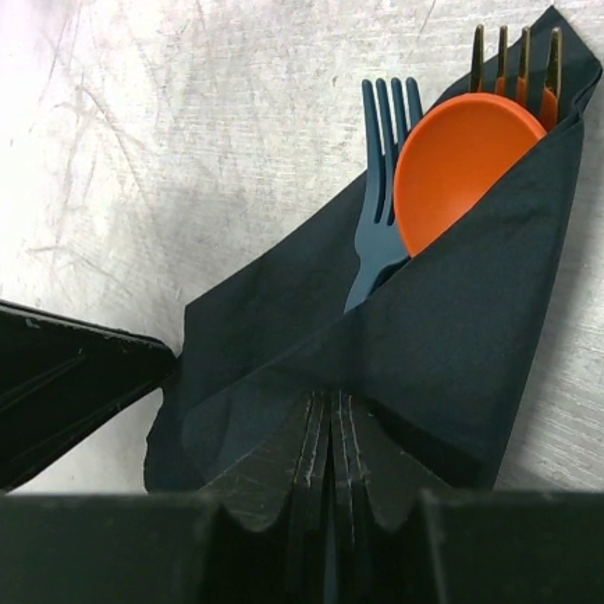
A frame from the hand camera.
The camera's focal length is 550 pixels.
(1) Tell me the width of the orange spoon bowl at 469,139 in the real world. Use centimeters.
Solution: The orange spoon bowl at 469,139: about 2.2 cm.
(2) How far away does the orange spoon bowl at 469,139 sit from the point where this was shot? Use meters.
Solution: Close to 0.121 m.
